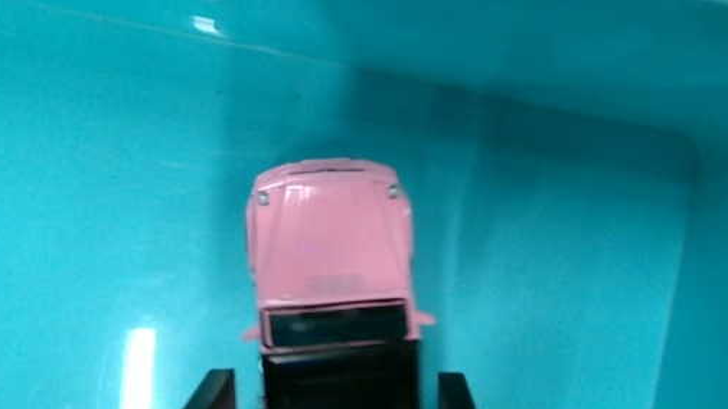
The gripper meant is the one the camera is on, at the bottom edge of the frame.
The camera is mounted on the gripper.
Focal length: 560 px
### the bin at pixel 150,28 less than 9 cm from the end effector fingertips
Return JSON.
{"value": false}

